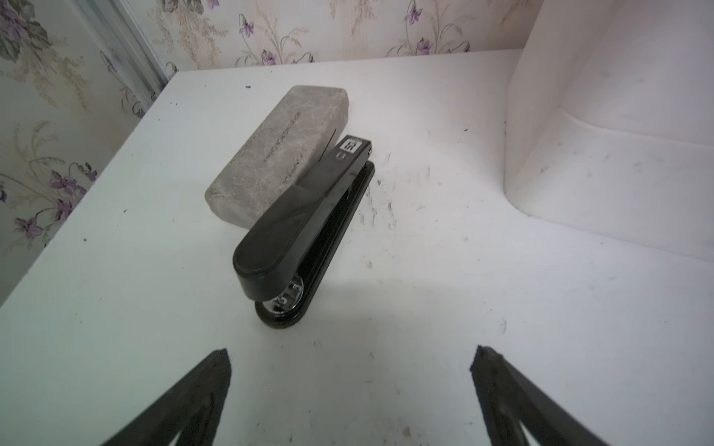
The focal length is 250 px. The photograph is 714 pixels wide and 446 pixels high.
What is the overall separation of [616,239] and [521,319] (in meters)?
0.098

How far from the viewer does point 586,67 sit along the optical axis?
0.421ft

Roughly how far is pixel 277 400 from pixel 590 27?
9.99 inches

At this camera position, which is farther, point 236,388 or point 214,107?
point 214,107

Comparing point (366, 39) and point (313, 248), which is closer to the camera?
point (313, 248)

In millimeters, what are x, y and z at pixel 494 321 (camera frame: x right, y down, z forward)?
(89, 60, 157)

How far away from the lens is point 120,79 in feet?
1.161

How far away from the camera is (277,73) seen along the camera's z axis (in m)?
0.348

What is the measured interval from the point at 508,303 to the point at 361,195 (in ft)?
0.424

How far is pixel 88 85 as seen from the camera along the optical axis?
12.36 inches

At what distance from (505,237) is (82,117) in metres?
0.480

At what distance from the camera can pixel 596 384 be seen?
13.6 cm

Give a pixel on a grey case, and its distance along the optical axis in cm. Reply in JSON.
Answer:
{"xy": [278, 154], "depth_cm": 20.9}

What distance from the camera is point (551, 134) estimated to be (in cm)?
15.5

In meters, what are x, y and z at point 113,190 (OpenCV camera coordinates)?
(-0.233, -0.027, 0.245)

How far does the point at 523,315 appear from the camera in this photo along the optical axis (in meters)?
0.158

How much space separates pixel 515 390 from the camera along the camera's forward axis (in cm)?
7.1
